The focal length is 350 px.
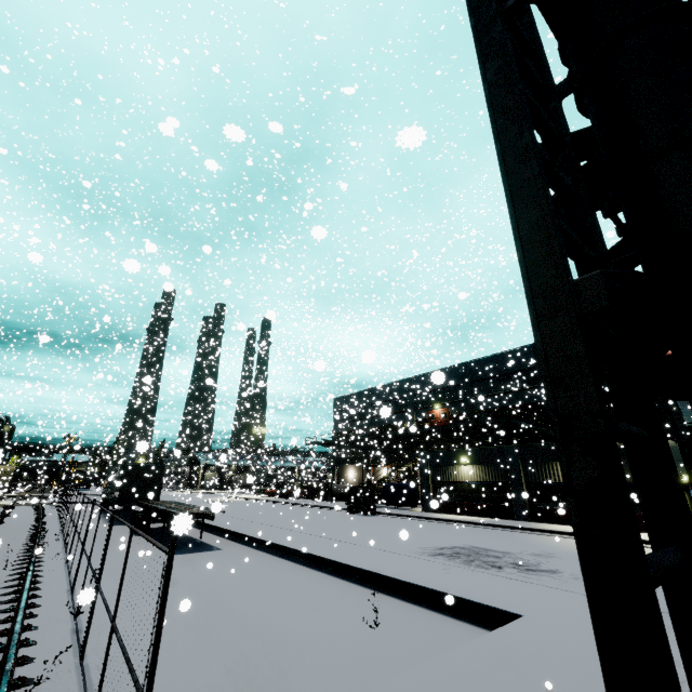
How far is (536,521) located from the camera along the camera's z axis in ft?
74.9

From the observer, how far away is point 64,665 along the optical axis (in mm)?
5191

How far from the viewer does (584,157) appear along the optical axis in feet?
7.70

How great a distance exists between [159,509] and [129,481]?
9245 mm

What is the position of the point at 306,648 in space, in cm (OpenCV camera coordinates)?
(-76, 582, 666)

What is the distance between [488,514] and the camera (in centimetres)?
2544

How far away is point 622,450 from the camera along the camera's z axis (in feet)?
66.4

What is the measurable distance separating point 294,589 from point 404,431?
30585 millimetres

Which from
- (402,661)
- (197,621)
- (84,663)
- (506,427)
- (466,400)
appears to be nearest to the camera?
(84,663)

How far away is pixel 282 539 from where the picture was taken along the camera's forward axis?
1581cm

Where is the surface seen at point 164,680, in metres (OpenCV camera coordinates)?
(-2.61, 4.82, 4.98)

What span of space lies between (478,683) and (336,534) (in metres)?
15.5

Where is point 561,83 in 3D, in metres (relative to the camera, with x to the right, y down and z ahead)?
(1.48, -1.79, 2.37)

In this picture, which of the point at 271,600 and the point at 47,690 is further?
the point at 271,600

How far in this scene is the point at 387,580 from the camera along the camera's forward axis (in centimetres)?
986

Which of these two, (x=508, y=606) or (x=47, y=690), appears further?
(x=508, y=606)

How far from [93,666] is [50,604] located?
11.9ft

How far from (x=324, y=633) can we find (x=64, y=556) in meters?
11.1

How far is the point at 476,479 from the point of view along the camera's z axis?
87.7ft

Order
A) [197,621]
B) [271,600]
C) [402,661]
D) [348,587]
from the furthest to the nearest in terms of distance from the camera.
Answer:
[348,587] > [271,600] > [197,621] > [402,661]

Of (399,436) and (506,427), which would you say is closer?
(506,427)

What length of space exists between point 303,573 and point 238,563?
2977 mm

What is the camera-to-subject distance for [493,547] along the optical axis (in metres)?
15.6
